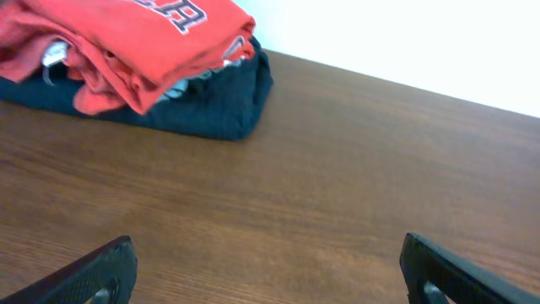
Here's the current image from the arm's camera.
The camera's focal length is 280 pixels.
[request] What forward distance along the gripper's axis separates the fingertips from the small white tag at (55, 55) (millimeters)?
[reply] Around 178mm
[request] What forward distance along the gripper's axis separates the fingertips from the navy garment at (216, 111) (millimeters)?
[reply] Around 227mm
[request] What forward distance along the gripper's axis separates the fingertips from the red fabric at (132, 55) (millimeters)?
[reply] Around 166mm
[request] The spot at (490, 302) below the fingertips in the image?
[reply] Yes
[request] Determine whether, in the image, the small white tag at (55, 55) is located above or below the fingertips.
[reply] Above
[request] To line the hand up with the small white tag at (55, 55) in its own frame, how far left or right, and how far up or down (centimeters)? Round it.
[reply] 19cm to the left, 4cm up
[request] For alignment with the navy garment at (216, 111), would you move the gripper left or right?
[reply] Left
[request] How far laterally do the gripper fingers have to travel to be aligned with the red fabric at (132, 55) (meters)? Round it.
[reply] 0.11m to the left
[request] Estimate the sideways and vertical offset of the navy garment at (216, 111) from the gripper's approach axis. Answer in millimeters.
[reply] 61mm to the left, 21mm down
